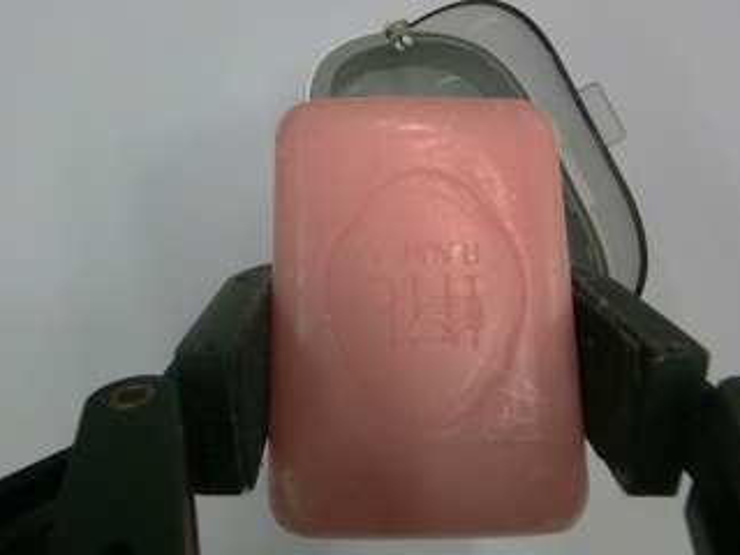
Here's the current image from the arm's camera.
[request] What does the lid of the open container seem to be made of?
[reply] It seems to be made of clear, slightly smoky plastic.
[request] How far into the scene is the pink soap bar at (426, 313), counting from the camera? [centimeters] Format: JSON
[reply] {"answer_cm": 8.4}
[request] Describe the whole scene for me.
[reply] A robot gripper with two dark jaws holds a rounded, pink bar with an oval and some lettering pressed into its face. Behind it, partly hidden, is an open container with a see-through lid. The background is a plain, pale surface.
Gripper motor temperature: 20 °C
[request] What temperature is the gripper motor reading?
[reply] 20 °C
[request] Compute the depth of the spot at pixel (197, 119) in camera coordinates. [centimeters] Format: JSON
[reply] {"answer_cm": 22.3}
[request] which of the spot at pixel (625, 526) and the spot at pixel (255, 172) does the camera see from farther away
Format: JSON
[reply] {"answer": "spot at pixel (255, 172)"}
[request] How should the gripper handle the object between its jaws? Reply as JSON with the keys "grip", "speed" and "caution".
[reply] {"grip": "firm but gentle, on the two long sides", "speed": "slow", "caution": "it may be slippery, and squeezing too hard could dent it"}
